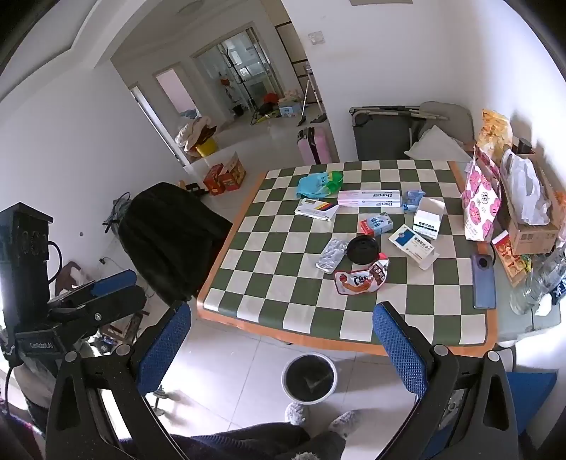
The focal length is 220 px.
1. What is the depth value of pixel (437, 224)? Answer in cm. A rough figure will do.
~44 centimetres
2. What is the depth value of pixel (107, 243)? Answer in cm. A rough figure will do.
~197 centimetres
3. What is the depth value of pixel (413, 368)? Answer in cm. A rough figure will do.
~6 centimetres
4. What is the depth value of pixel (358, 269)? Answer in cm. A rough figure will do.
~51 centimetres
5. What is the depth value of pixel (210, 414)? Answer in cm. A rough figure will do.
~109 centimetres
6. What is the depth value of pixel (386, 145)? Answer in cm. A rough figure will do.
~111 centimetres
